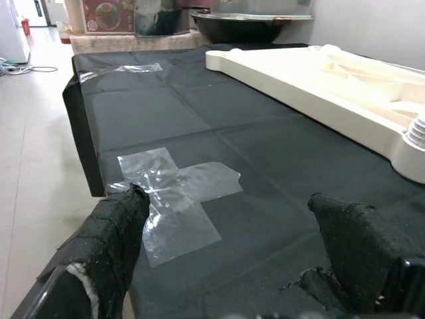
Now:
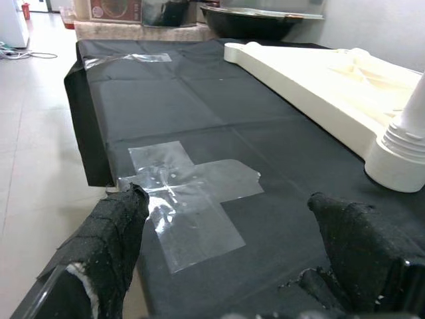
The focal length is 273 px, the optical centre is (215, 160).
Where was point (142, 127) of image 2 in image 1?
[131, 136]
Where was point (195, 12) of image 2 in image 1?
[188, 19]
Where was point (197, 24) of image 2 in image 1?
[190, 30]
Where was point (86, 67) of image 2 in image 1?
[81, 81]
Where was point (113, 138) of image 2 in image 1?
[104, 148]
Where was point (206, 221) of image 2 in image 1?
[186, 220]
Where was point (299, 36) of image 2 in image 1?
[290, 37]
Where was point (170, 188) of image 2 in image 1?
[155, 191]
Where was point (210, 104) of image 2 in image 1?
[197, 110]
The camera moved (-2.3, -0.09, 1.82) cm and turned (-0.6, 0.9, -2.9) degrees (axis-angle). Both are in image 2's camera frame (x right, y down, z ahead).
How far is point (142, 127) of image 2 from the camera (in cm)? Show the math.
Same point in image 1: (131, 136)
Lens distortion: small
Corrected for the turn = (131, 136) rotated by (0.6, -0.9, 2.9) degrees = (128, 129)
Shift in x = 128 - 142 = -14 px
Pixels from centre = 128 - 215 = -87 px
Depth = (focal length * move right - pixels from centre * move ahead) / shift = (273 * (-2.3) - (-87) * 1.82) / (-14) = (-627.9 - (-158.34)) / (-14) = -469.56 / (-14) = 33.5 cm
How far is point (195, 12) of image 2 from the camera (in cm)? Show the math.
Same point in image 1: (188, 19)
Lens distortion: small
Corrected for the turn = (188, 19) rotated by (0.6, -0.9, 2.9) degrees = (191, 14)
Shift in x = 191 - 195 = -4 px, too small to triangulate
Estimated depth ~ 113.9 cm
